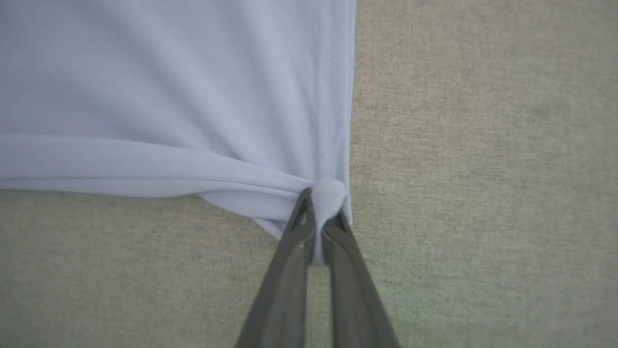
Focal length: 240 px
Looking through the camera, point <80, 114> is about 0.123 m away.
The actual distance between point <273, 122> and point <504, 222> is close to 0.111 m.
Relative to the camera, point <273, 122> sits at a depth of 0.113 m.
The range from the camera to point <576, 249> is 0.096 m.
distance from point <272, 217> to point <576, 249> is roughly 0.130 m
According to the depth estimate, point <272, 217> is 0.106 m from the camera.
